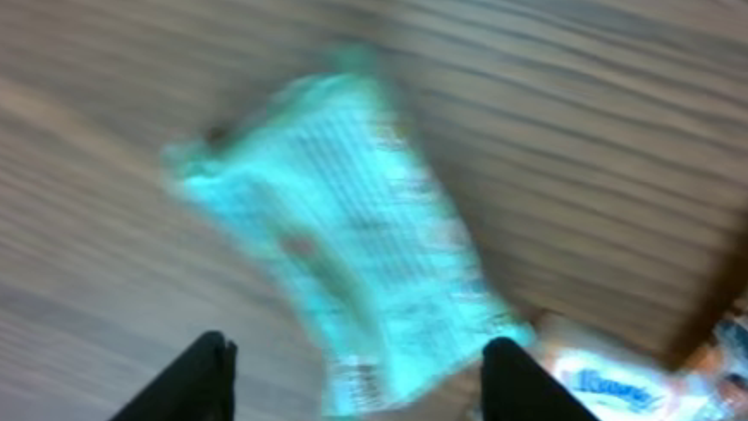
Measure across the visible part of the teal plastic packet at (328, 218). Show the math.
Actual size ~ 10.3 cm
Endpoints: (264, 109), (427, 388)
Size in the image = sqrt((427 - 264)**2 + (388 - 109)**2) = 323 px
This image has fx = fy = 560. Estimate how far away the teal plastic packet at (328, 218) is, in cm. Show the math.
Depth = focal length * actual size / size in the image = 560 * 10.3 / 323 = 17.9 cm
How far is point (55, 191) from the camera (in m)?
0.194
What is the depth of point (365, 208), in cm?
16.5
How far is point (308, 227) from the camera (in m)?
0.167
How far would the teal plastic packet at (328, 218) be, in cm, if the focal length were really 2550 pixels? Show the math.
Depth = focal length * actual size / size in the image = 2550 * 10.3 / 323 = 81.3 cm
